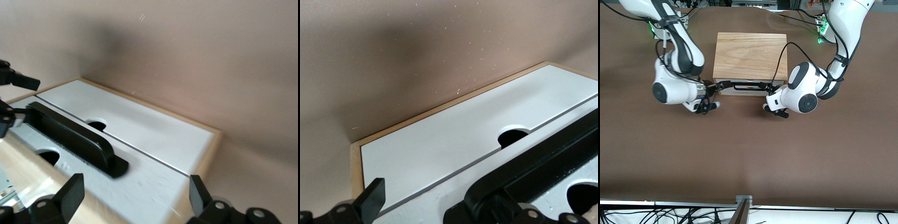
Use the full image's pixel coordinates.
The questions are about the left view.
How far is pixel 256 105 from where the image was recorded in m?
0.240

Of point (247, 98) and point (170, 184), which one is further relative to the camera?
point (247, 98)

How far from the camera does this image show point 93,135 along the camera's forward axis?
0.206 m

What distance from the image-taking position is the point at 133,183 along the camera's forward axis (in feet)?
0.613

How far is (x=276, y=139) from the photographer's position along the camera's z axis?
0.804 feet

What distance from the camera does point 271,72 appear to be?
215 millimetres

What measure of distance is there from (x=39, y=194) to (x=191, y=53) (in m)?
0.277

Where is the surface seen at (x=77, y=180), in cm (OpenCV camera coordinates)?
(-5.6, 5.2, 13.7)

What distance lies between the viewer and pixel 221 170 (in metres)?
0.317

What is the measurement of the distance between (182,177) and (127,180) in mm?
59

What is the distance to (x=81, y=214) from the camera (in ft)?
0.554

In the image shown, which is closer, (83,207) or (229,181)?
(83,207)

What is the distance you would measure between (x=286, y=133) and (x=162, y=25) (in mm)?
225

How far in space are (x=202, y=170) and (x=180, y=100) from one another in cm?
12.8

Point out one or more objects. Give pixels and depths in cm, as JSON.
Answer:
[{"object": "handle", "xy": [74, 136], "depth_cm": 21.8}]

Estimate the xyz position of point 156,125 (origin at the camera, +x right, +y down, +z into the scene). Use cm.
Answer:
(1.1, 2.0, 27.4)

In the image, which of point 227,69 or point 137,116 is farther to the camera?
point 137,116

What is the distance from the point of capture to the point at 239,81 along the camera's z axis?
9.37 inches
